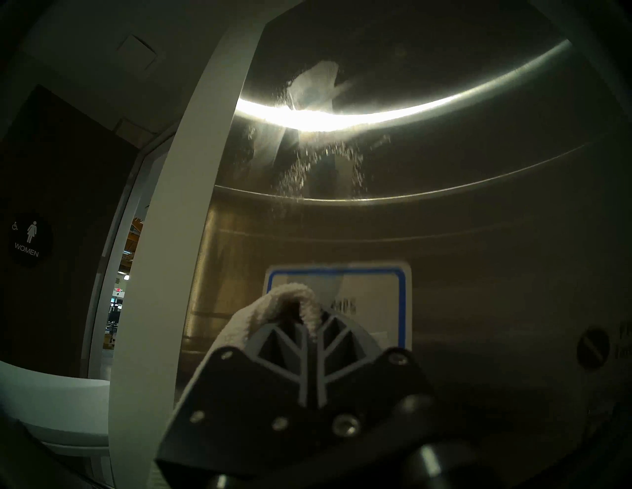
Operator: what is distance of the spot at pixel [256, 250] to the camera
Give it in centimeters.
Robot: 15.9 centimeters
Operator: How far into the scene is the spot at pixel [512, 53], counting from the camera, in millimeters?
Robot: 108 millimeters
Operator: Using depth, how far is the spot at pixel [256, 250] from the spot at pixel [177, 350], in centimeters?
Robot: 18.6 centimeters
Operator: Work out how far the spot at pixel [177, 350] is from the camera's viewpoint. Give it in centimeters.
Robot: 25.0 centimeters
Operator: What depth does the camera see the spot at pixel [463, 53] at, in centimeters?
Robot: 12.6 centimeters
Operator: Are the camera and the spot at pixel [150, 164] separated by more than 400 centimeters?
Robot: nope
